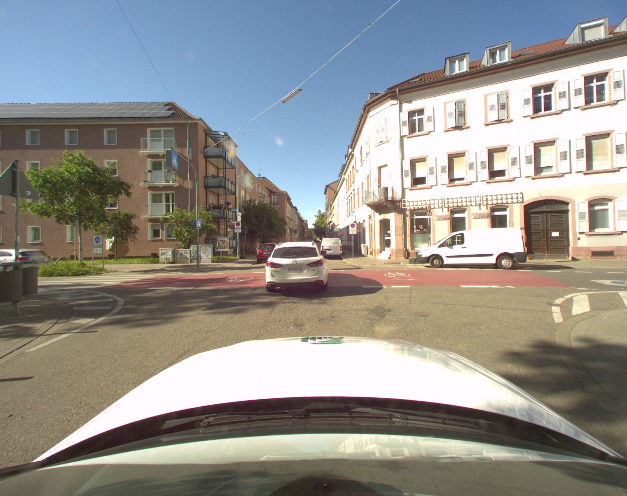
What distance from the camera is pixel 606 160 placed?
47.2ft

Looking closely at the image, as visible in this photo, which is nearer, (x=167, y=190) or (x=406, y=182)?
(x=406, y=182)

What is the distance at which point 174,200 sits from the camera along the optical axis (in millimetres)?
23068

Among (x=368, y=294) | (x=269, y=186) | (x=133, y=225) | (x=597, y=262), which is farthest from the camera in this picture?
(x=269, y=186)

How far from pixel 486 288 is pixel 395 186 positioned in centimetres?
1249

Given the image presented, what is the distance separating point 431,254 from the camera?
13513 millimetres

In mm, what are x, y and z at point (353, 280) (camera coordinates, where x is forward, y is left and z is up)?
(9667, -1469, -1151)

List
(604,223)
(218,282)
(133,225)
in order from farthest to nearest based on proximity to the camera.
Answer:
1. (133,225)
2. (604,223)
3. (218,282)

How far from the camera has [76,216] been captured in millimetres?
16637

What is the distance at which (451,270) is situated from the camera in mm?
12071

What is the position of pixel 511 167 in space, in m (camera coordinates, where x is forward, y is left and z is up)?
(16.01, -12.42, 5.01)

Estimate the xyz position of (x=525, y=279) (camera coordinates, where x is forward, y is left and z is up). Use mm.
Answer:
(8911, -7295, -1058)

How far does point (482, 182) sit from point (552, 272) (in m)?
8.15

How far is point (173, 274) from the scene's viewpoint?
1357cm

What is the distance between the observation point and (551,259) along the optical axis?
1547 centimetres

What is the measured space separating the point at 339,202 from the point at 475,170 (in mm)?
33159

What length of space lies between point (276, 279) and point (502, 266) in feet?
36.1

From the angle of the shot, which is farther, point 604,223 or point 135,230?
point 135,230

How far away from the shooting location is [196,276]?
11912 mm

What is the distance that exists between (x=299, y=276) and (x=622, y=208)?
19116 mm

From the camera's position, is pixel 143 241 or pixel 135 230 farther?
pixel 143 241

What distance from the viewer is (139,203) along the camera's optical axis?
23.1 m

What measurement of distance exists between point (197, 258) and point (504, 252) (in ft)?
62.2
